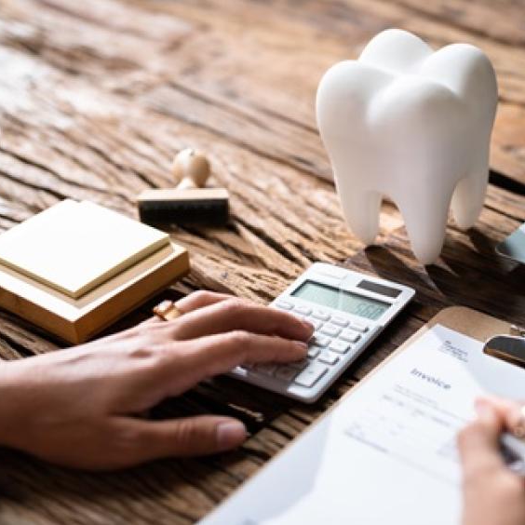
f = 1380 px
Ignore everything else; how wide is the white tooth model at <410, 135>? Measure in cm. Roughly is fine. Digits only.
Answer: 11
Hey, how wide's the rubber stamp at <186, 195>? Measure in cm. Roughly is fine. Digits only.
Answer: 7
